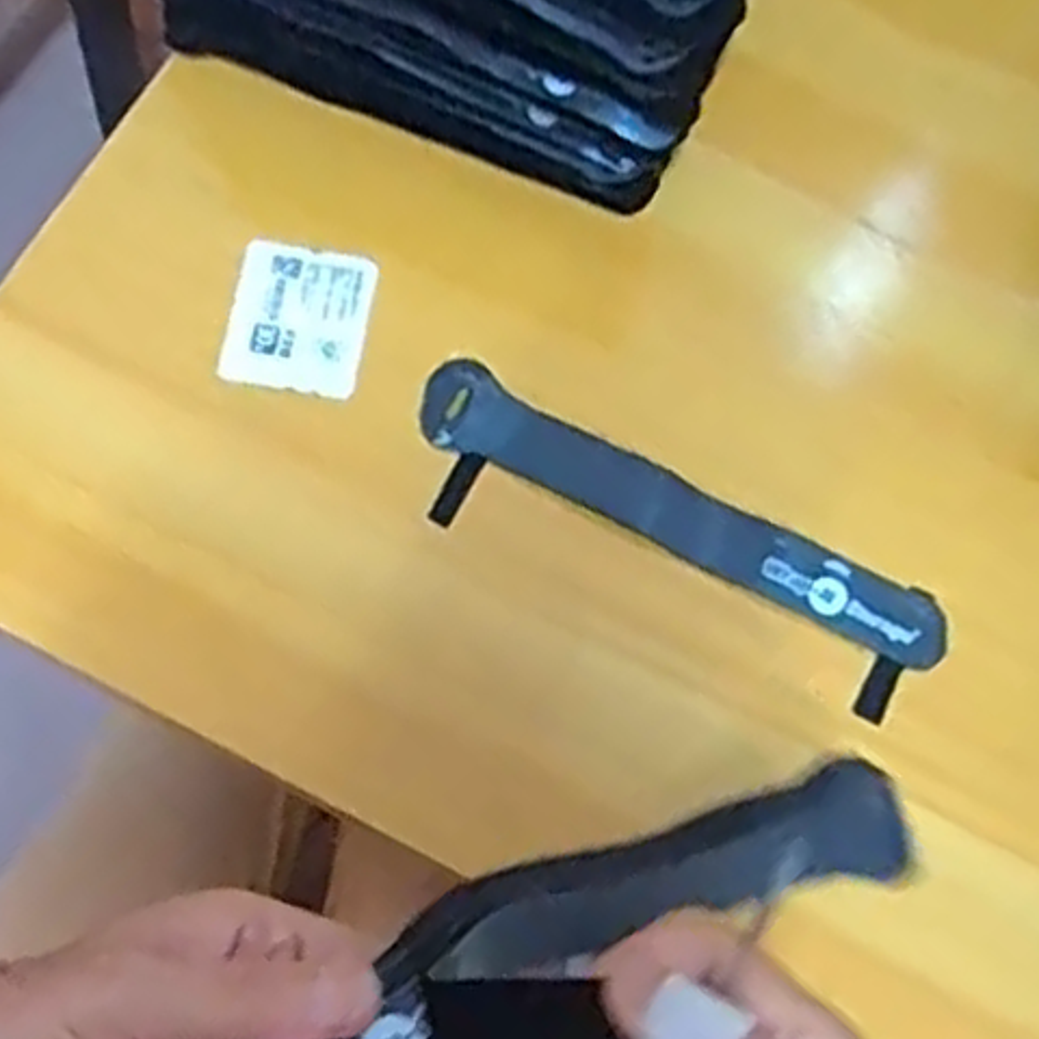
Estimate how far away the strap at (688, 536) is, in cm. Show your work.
Edges: (420, 401), (934, 669)
True size ≈ 20.4 cm
Size in pixels = √((934 − 420)² + (669 − 401)²) = 580 px
Focal length ≈ 1330 px
Distance from the camera = focal length × true size / size in pixels = 1330 × 20.4 / 580 = 46.8 cm
